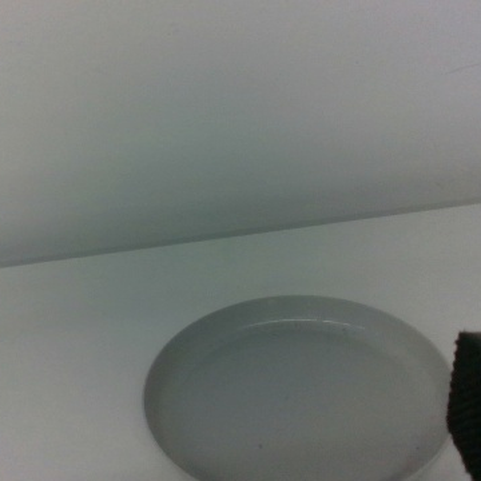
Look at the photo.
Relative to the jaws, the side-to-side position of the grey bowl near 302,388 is 7 cm to the right.
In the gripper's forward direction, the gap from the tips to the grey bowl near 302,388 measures 25 cm.
